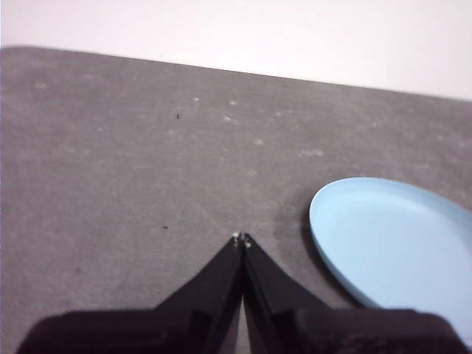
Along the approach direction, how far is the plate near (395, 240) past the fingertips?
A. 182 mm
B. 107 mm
A.
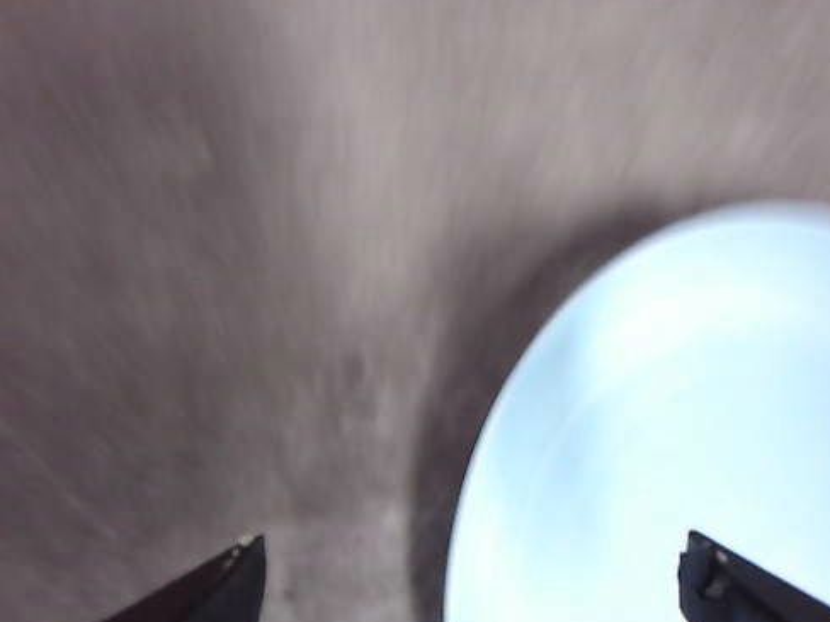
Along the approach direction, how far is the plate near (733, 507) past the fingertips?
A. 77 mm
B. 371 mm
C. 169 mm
A.
